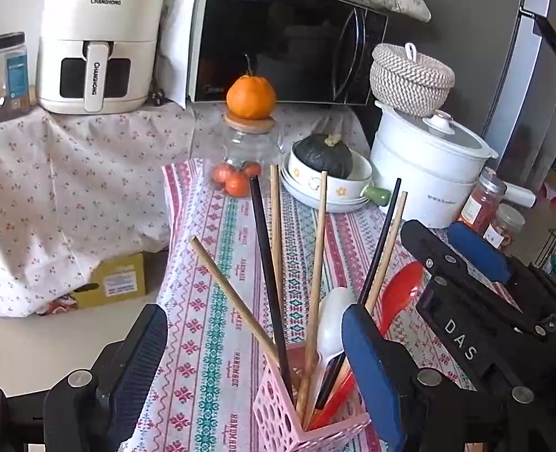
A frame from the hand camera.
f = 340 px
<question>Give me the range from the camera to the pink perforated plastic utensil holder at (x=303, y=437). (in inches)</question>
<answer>7.3 in</answer>
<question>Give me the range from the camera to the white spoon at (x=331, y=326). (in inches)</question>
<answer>9.5 in</answer>
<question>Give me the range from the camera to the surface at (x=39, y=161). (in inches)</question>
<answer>19.8 in</answer>
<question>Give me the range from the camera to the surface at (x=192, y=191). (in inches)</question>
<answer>23.5 in</answer>
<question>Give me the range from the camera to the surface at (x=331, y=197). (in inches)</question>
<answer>22.0 in</answer>
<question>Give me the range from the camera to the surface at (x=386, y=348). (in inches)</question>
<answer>3.6 in</answer>
